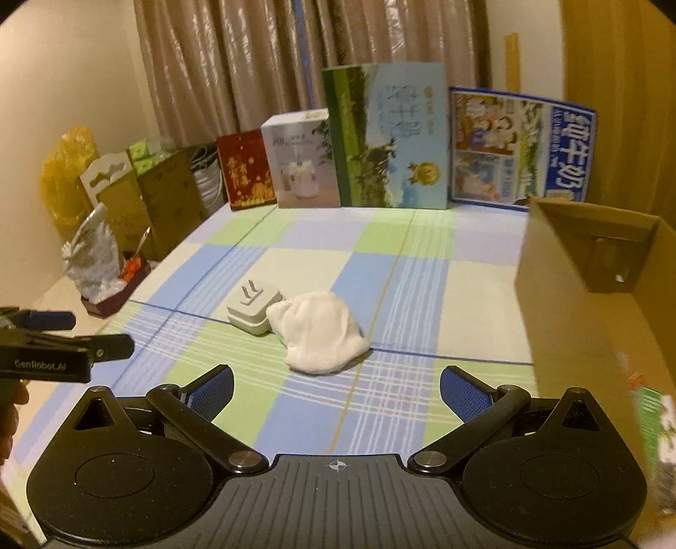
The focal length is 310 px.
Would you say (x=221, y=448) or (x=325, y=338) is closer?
(x=221, y=448)

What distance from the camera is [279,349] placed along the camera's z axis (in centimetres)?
34.7

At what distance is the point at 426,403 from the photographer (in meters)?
0.27

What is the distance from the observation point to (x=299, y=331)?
0.32 meters

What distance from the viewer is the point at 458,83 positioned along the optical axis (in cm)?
106.8

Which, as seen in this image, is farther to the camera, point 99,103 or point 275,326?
point 99,103

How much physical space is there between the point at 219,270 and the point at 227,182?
0.770 feet

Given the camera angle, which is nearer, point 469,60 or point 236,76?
point 469,60

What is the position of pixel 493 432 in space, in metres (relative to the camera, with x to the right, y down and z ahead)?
(0.038, 0.034, 0.065)

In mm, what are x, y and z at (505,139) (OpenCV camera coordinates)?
(293, -265, 446)

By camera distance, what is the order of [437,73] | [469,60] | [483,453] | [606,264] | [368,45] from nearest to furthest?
[483,453]
[606,264]
[437,73]
[469,60]
[368,45]

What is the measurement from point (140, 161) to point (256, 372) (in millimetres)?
1361

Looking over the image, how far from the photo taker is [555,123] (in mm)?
386

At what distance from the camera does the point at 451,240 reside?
46.8cm

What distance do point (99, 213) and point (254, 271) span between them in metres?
0.87

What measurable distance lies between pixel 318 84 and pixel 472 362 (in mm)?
1342

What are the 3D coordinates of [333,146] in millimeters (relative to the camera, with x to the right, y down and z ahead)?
(-6, -255, 516)

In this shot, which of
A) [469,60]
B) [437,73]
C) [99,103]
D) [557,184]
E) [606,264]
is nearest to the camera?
[606,264]

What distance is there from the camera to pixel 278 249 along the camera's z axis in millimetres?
507

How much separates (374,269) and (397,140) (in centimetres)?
23.2

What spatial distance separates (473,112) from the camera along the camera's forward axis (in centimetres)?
44.0

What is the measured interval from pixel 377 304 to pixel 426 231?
0.19 meters

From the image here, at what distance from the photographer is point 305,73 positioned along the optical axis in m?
1.17
